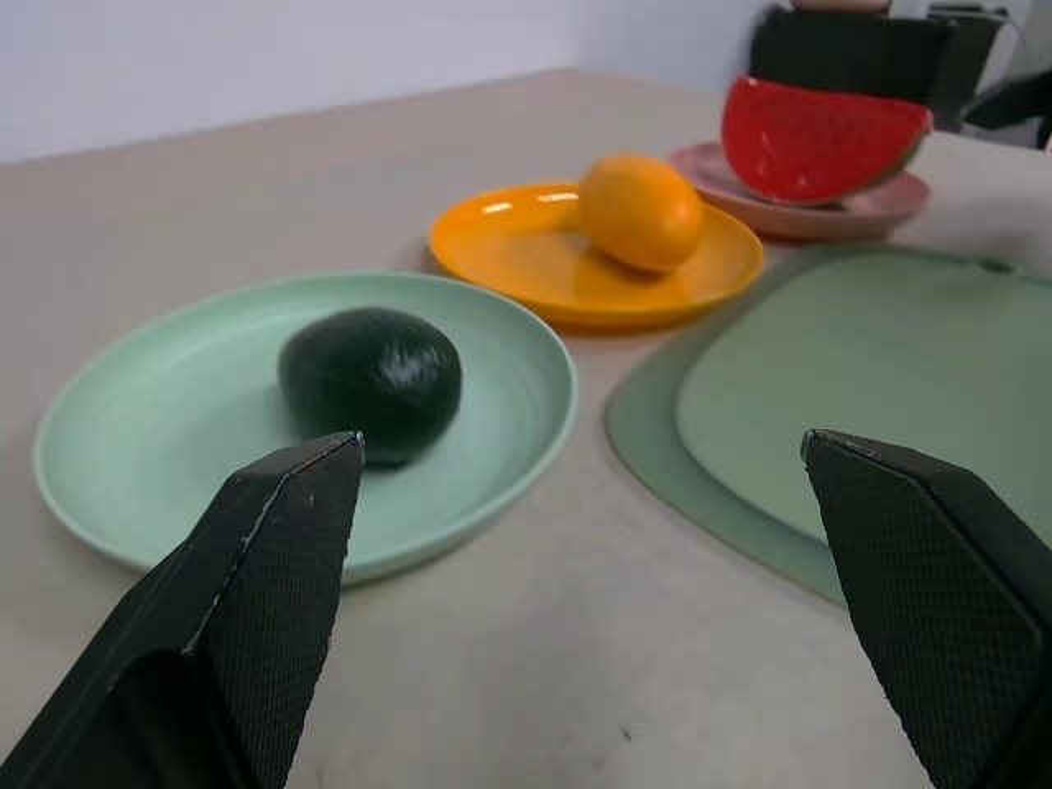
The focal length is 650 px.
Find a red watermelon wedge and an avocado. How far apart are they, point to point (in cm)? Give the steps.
Red watermelon wedge: at (801, 147), depth ≈ 40.6 cm
Avocado: at (373, 370), depth ≈ 21.0 cm
Difference across the image ≈ 27.0 cm
Depth difference = 40.6 - 21.0 = 19.6 cm
Distance = √(difference across the image² + depth difference²) = √(27.0² + 19.6²) = 33.4 cm
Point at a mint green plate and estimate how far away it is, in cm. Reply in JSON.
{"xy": [176, 406], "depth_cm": 25.7}
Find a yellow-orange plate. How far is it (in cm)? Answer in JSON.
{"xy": [513, 242], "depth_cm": 39.2}
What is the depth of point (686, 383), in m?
0.28
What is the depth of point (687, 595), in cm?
19.7
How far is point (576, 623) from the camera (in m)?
0.19
